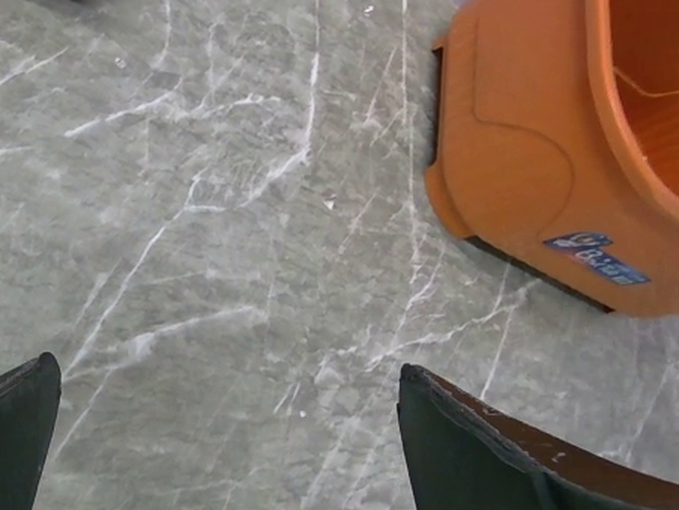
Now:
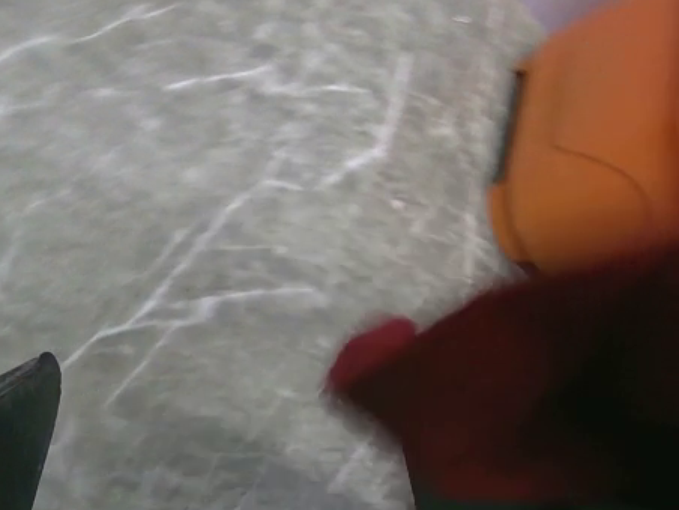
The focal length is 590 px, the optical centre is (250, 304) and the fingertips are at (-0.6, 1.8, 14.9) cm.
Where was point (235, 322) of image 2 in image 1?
[175, 354]
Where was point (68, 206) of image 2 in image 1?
out of view
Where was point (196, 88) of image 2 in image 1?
[96, 129]
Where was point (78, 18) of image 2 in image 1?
out of view
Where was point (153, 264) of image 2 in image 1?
[80, 311]
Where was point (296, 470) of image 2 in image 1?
[264, 490]
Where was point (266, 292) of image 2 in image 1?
[203, 319]
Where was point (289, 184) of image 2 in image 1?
[210, 206]
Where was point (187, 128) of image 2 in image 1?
[93, 171]
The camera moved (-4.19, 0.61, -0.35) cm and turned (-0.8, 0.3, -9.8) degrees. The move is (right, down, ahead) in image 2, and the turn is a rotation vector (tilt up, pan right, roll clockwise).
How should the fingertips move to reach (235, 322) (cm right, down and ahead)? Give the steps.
Same point in image 1: (175, 354)
Lens distortion: small
Without the rotation = (175, 354) rotated by (0.8, -0.3, 9.8) degrees = (165, 332)
Shift in x = 165 - 235 = -70 px
Pixels from centre = 165 - 250 = -85 px
Depth = (focal length × move right - pixels from centre × move ahead) / shift = (590 × (-4.19) - (-85) × (-0.35)) / (-70) = (-2472.1 - 29.75) / (-70) = -2501.85 / (-70) = 35.7 cm
Right of the camera = (x - centre x) × depth / focal length = (235 - 250) × 35.7 / 590 = -0.9 cm
Down from the camera = (y - centre y) × depth / focal length = (322 - 304) × 35.7 / 590 = 1.1 cm
From the fingertips = (right, down, depth) - fingertips = (-0.9, 1.1, 35.7) - (-0.6, 1.8, 14.9) = (-0.3, -0.7, 20.8) cm
Between the fingers? no
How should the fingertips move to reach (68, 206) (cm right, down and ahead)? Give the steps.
Same point in image 1: out of view, so can't triangulate
Depth ≈ 30.8 cm
Right of the camera = (x - centre x) × depth / focal length = (68 - 250) × 30.8 / 590 = -9.5 cm
Down from the camera = (y - centre y) × depth / focal length = (206 - 304) × 30.8 / 590 = -5.1 cm
From the fingertips = (right, down, depth) - fingertips = (-9.5, -5.1, 30.8) - (-0.6, 1.8, 14.9) = (-8.9, -6.9, 15.9) cm
Between the fingers? no
